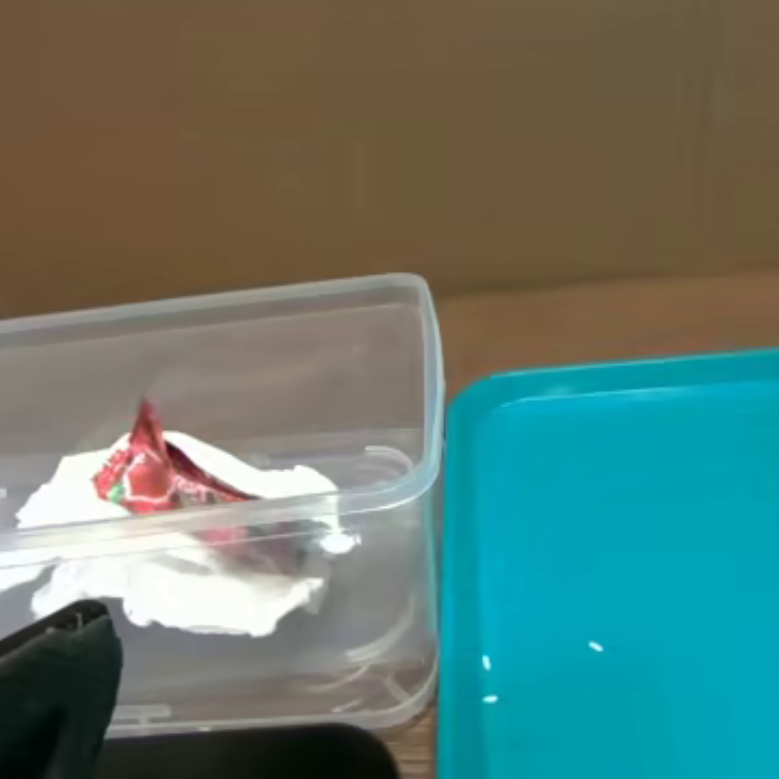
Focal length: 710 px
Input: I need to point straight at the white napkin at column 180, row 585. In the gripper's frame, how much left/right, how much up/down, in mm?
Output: 104 to the left, 109 down
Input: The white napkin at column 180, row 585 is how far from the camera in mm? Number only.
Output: 263
